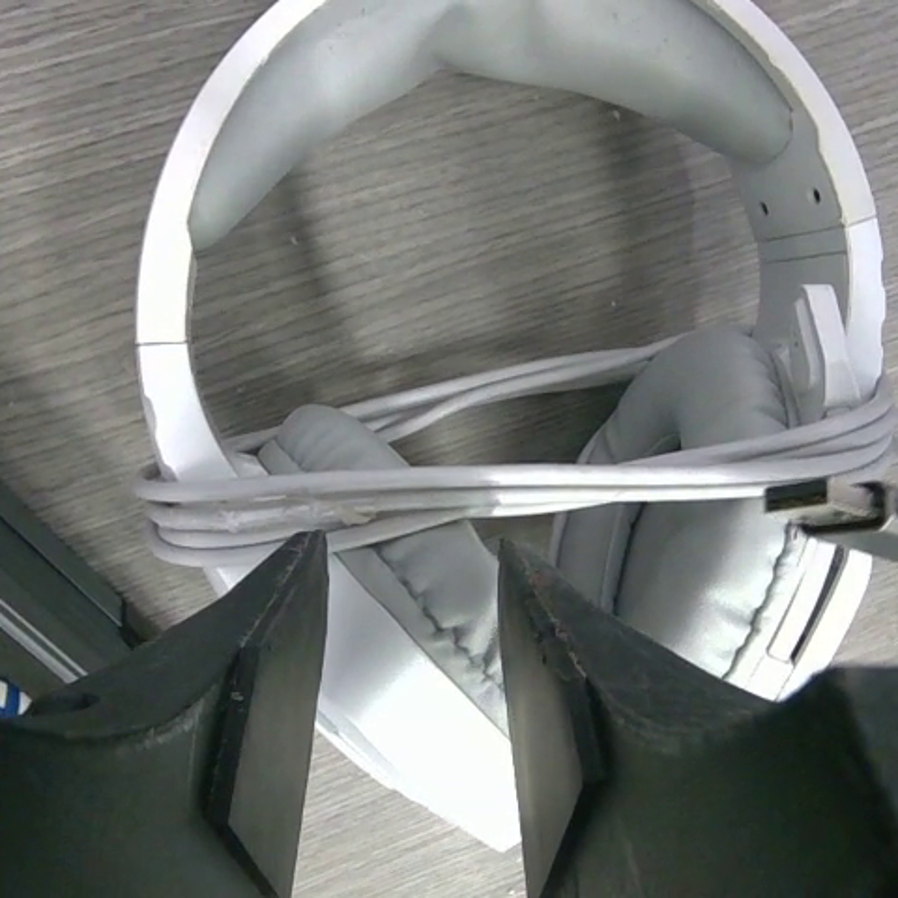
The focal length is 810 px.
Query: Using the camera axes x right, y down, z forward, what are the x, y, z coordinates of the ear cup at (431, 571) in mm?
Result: (2, 23, 157)
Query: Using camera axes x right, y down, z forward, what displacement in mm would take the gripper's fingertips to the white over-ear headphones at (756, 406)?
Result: (75, -28, 26)
